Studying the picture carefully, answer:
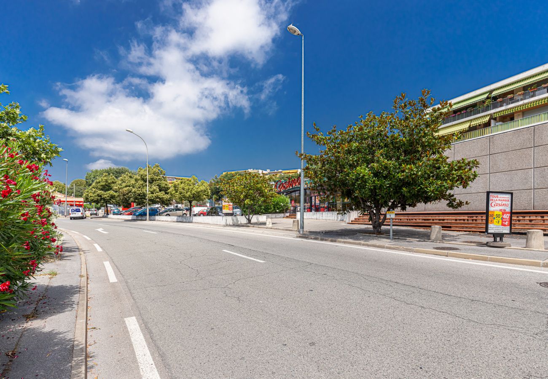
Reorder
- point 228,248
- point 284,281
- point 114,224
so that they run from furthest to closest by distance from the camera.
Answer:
point 114,224 → point 228,248 → point 284,281

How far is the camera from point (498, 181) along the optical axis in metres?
16.9

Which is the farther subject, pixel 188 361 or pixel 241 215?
pixel 241 215

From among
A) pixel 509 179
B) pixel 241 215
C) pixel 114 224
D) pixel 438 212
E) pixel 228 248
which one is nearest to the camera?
pixel 228 248

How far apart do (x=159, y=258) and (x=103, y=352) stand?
5958 mm

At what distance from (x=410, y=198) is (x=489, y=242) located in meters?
3.52

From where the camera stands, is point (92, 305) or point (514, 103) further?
point (514, 103)

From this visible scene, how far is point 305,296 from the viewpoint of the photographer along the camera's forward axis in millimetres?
5020

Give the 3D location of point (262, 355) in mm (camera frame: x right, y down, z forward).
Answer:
(-128, 1832, 3123)

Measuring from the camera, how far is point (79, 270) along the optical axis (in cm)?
712

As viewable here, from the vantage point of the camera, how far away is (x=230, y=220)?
26.1 m

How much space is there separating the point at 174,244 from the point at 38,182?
932 cm

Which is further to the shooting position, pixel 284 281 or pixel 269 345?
pixel 284 281

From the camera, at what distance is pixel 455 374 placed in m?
2.70

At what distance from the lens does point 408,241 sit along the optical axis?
12.0 m

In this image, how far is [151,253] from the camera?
10023 millimetres

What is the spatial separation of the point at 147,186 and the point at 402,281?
104ft

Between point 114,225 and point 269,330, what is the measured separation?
2632cm

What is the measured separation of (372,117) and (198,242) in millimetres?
10252

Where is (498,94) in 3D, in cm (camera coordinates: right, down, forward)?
(2763, -1163, 3475)

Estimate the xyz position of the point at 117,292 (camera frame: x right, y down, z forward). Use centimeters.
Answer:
(-310, 205, 561)

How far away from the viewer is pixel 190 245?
38.3 ft

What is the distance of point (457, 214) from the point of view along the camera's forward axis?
1839 centimetres
